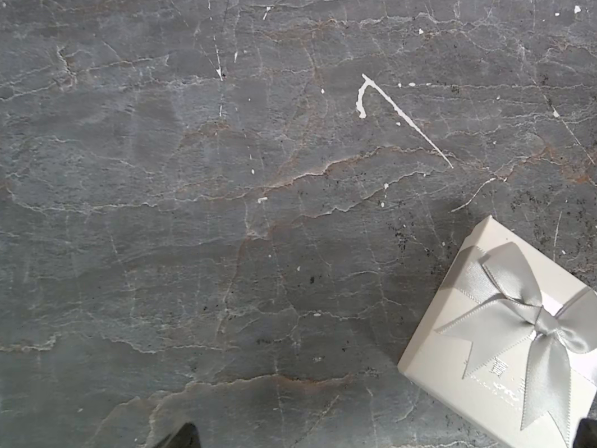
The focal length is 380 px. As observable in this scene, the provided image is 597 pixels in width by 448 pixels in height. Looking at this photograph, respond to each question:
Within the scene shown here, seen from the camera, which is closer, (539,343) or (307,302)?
(539,343)

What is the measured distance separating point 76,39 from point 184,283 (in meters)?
0.131

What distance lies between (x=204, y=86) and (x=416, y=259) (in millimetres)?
138

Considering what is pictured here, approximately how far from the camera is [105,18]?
0.226 m

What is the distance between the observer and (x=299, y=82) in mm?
212

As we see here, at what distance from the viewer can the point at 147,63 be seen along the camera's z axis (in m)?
0.218

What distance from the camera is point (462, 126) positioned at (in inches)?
7.93

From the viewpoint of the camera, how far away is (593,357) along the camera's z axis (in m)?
0.133

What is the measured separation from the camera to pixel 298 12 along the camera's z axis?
0.224m

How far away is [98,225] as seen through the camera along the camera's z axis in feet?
0.649

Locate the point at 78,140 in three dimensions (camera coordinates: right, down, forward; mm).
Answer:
(-99, -36, 209)

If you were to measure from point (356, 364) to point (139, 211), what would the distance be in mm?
121

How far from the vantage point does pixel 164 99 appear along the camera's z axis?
21.3 cm

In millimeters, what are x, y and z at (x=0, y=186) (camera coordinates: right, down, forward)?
(-128, -15, 205)

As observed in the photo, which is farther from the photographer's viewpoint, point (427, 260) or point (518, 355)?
point (427, 260)

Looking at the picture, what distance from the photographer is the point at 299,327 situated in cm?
18.0

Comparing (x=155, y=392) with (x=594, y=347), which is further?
(x=155, y=392)

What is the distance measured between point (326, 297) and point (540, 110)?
0.164 metres

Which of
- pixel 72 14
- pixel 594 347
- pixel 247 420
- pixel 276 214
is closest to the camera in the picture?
pixel 594 347

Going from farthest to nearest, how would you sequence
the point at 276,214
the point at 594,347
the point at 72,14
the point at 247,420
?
1. the point at 72,14
2. the point at 276,214
3. the point at 247,420
4. the point at 594,347

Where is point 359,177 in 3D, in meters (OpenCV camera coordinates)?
(0.033, -0.023, 0.197)

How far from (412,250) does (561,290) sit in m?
0.072

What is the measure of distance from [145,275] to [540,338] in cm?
17.5
